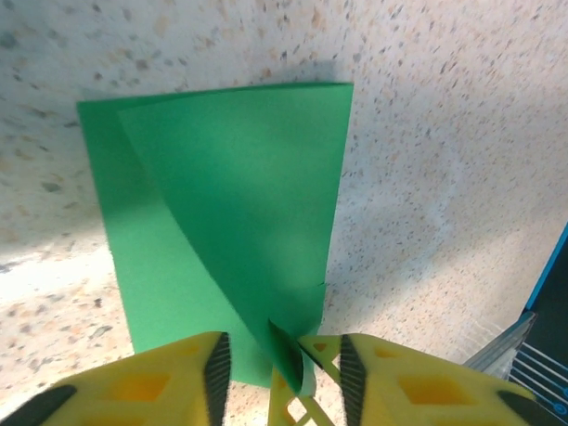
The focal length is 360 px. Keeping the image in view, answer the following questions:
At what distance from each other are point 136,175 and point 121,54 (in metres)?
0.033

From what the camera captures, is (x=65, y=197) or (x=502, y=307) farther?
(x=502, y=307)

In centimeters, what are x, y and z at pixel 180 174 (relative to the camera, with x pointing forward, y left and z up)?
(11.5, 3.3, 1.2)

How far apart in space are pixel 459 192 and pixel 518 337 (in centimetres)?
48.0

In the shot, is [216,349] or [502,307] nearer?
[216,349]

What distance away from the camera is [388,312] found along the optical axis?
25.4 cm

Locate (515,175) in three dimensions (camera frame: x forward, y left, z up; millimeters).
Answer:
(294, -189, 30)

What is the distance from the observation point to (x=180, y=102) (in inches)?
4.18

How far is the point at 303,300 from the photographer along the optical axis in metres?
0.182

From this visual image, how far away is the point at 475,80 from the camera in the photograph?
7.89 inches

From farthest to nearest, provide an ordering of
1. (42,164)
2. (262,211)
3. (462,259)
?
(462,259), (262,211), (42,164)

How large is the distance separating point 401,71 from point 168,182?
11.3 centimetres

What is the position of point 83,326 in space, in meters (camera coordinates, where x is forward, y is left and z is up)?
(0.117, 0.066, -0.037)

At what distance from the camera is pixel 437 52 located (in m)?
0.171

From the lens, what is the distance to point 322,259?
179 mm

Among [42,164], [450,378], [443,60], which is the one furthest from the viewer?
[443,60]

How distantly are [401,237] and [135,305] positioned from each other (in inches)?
6.19

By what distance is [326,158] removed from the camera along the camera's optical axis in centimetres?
15.0

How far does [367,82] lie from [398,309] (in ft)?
0.569

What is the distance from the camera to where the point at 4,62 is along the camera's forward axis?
8.0 cm

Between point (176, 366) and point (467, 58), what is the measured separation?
198 mm

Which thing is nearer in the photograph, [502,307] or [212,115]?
[212,115]

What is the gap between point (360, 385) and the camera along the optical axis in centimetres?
7.7
